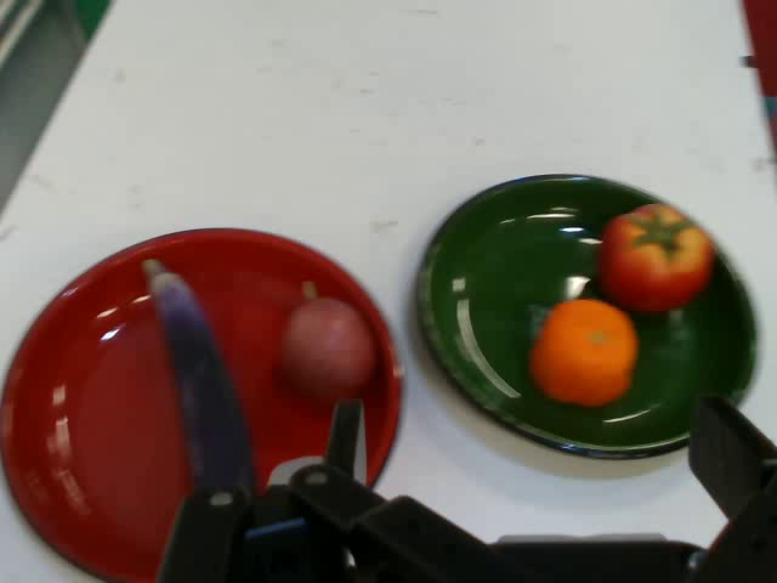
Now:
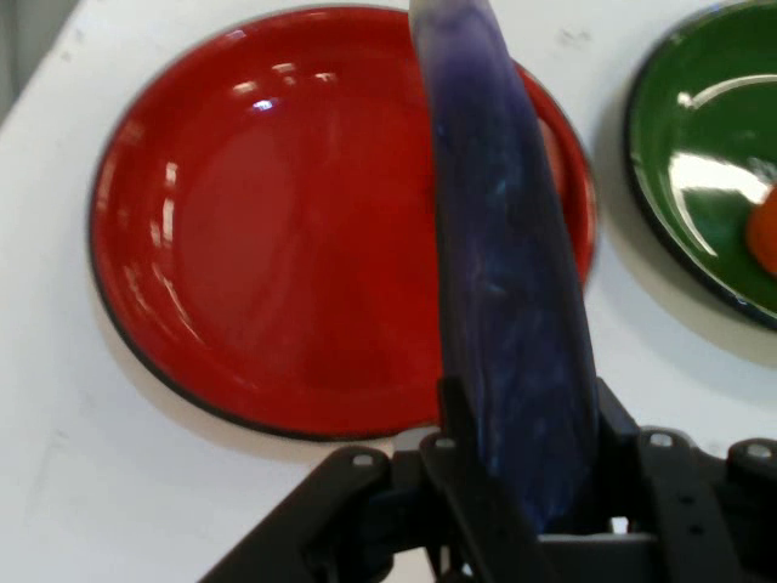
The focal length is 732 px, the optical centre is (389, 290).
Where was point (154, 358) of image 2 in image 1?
[51, 542]
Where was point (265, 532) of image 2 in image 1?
on the gripper
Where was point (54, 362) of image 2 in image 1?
out of view
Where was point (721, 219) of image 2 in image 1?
[510, 357]
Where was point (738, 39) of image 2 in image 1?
[510, 213]
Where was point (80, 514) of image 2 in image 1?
out of view
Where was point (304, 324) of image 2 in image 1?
[178, 493]
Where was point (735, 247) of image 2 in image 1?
[522, 379]
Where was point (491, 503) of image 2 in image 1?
on the gripper
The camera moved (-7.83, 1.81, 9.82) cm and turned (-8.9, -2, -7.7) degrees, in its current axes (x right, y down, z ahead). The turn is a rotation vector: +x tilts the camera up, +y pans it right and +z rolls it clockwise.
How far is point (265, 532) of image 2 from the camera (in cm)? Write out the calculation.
Match in image 1: it moves with the camera, so can't triangulate
Estimated depth ≈ 11.2 cm
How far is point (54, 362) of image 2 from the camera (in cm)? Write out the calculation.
Match in image 1: out of view, so can't triangulate
Estimated depth ≈ 35.1 cm
